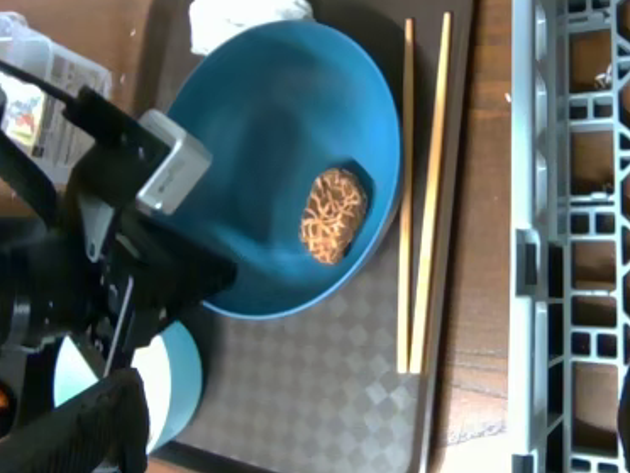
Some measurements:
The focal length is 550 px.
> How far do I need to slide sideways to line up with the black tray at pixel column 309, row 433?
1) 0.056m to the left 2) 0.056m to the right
1
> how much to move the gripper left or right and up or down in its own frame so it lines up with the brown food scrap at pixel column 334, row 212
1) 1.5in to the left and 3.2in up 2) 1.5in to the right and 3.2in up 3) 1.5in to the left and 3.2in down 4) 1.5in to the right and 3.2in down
3
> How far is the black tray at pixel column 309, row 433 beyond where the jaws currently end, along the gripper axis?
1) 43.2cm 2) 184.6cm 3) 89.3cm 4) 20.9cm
4
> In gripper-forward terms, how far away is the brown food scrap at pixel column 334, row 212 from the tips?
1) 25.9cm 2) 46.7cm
1
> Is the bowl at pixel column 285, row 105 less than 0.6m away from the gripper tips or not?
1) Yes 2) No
1
